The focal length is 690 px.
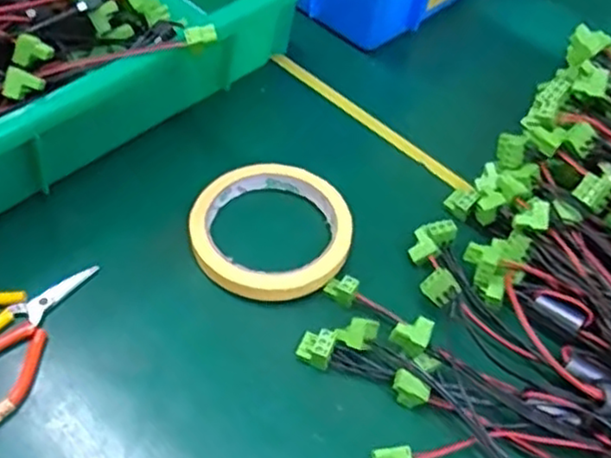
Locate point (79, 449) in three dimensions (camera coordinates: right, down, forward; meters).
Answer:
(-0.109, 0.106, 0.328)

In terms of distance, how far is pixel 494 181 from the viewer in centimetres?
43.6

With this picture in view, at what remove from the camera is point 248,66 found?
19.55 inches

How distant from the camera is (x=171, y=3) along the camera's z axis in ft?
1.49

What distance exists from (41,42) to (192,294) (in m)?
0.16

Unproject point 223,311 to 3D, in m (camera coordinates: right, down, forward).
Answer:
(-0.046, 0.047, 0.388)

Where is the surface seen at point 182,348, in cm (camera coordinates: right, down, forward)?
(-6.6, 6.5, 37.0)

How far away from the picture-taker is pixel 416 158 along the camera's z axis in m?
0.47

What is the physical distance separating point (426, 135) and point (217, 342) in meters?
0.29

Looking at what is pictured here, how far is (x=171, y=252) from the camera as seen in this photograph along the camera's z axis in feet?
1.33

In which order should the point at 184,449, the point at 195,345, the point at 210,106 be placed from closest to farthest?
the point at 184,449 < the point at 195,345 < the point at 210,106

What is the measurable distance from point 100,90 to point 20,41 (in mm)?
50

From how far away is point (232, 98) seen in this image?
19.24 inches

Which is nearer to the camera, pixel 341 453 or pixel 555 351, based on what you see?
pixel 341 453

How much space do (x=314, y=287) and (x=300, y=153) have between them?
12.0cm

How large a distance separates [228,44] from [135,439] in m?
0.25

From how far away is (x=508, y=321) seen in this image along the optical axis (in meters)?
0.40

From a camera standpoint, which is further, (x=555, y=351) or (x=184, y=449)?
(x=555, y=351)

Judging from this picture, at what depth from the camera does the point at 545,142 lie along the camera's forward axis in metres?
0.43

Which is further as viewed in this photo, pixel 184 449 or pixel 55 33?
pixel 55 33

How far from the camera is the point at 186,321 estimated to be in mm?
380

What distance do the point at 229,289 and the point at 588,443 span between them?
0.20 meters

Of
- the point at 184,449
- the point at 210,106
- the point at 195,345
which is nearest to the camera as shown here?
the point at 184,449
